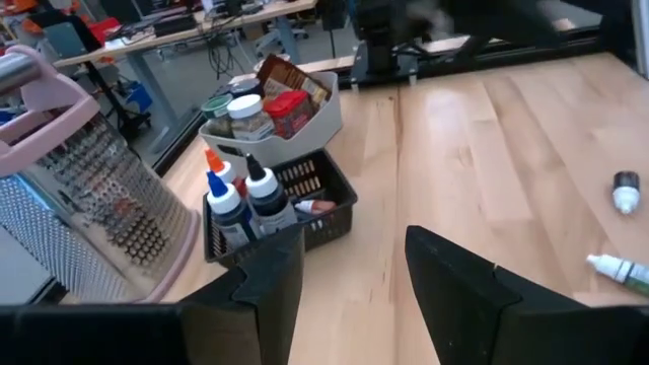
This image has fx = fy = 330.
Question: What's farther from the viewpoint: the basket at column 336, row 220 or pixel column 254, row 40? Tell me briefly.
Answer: Farther: pixel column 254, row 40

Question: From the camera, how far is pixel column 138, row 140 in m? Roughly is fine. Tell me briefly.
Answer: The camera is 2.8 m from pixel column 138, row 140.

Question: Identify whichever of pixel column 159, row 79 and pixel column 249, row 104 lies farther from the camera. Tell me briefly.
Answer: That's pixel column 159, row 79.

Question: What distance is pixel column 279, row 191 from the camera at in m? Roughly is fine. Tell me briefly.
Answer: Roughly 0.3 m.

